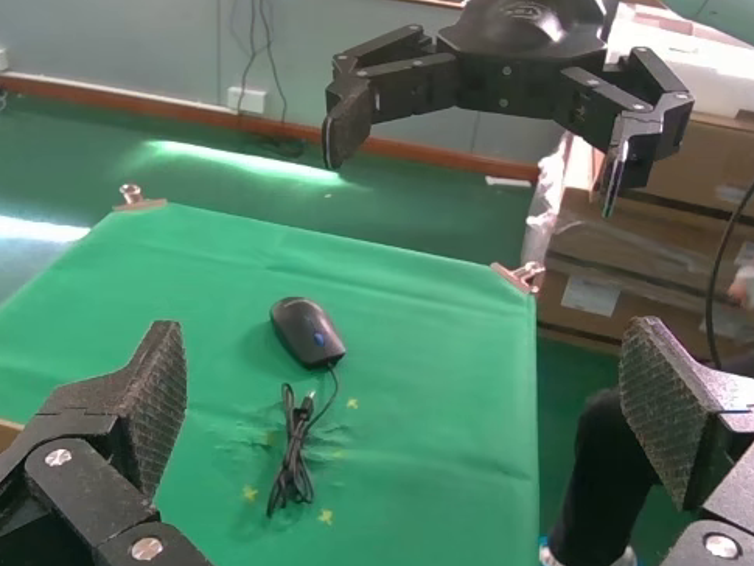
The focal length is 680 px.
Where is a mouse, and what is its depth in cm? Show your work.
Location: (308, 333)
Edges: (285, 345), (330, 318)
Span in the image = √((330 - 285)² + (345 - 318)²) = 52 px
Real span ≈ 5.8 cm
Distance from the camera = focal length × real span / span in the image = 680 × 5.8 / 52 = 75.8 cm
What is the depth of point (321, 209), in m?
2.698
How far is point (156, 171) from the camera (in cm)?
287.0
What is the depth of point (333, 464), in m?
0.605
